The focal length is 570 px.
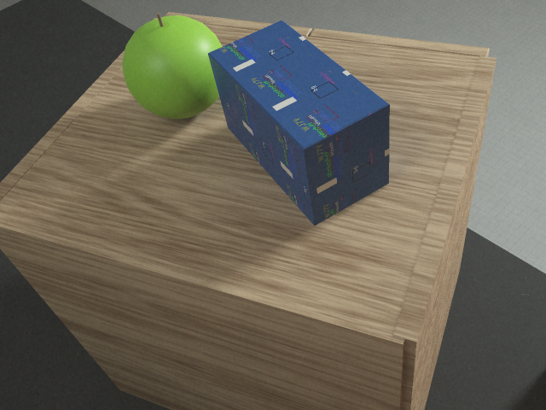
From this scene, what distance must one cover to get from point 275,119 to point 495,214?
1.452 metres

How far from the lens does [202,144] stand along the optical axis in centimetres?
44.9

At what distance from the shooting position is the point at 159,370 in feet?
1.768

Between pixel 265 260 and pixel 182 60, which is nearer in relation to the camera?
pixel 265 260

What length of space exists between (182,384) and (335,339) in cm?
25.4

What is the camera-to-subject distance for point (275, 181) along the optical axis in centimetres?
40.9

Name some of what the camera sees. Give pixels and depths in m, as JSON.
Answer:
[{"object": "box", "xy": [304, 119], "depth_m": 0.343}]

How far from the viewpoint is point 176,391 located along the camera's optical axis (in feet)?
1.880

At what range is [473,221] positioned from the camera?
163.9 centimetres

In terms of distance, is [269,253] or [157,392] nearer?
[269,253]

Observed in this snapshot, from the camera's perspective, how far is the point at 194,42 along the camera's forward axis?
16.68 inches

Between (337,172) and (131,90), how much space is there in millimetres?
184

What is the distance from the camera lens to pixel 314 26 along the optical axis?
2424 mm

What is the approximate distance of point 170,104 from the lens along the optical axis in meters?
0.434

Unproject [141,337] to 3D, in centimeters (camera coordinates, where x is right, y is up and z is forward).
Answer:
(-11.2, -11.3, 48.8)

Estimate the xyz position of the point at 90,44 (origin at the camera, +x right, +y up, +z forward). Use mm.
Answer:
(-370, 325, 1172)

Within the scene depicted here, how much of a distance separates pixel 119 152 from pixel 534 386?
18.91 inches
